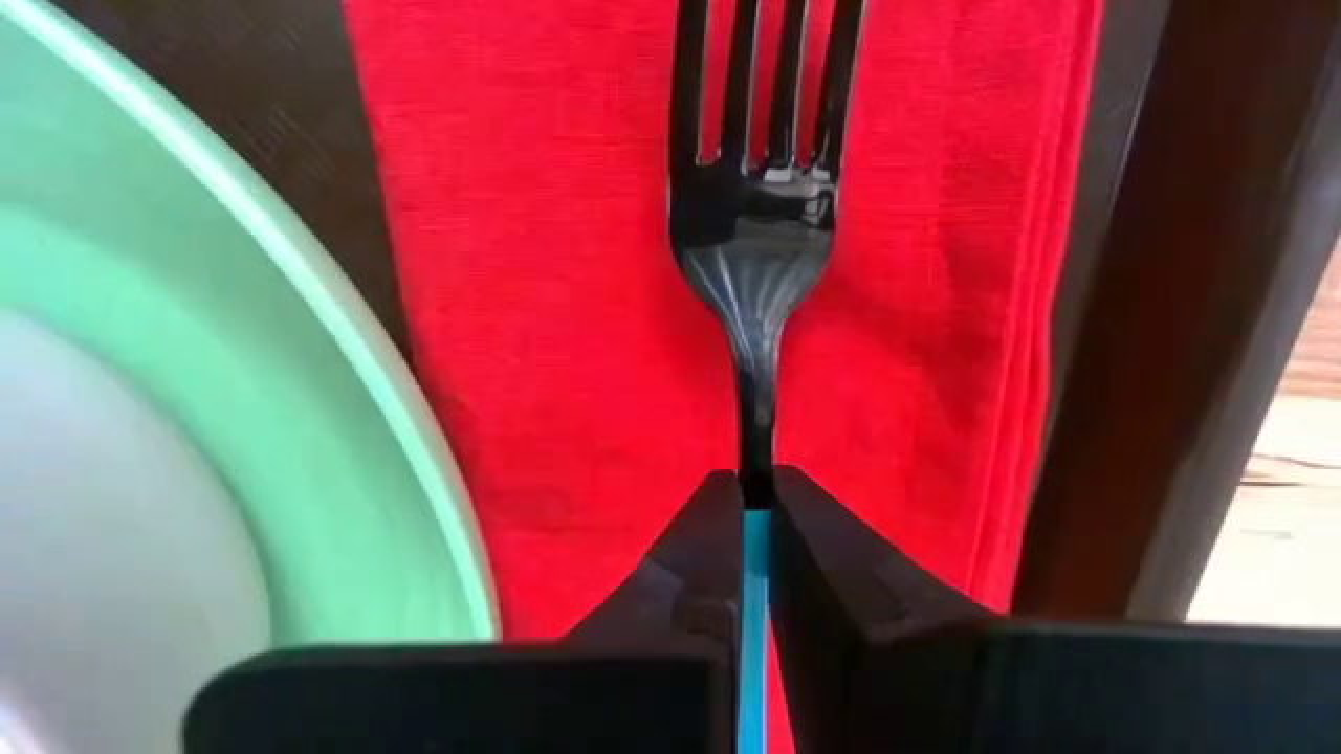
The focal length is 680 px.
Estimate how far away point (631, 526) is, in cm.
14.0
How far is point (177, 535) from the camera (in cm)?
12.3
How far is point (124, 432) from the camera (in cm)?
12.2
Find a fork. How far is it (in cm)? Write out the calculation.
Pixel: (751, 210)
Opposite edges: (671, 237), (827, 257)
Apparent size = √((827 - 671)² + (257 - 237)²) = 157 px
Real size ≈ 2.3 cm
Distance from the camera = focal length · real size / apparent size = 680 · 2.3 / 157 = 10.0 cm
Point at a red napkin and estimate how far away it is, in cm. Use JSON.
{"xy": [570, 342], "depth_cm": 12.5}
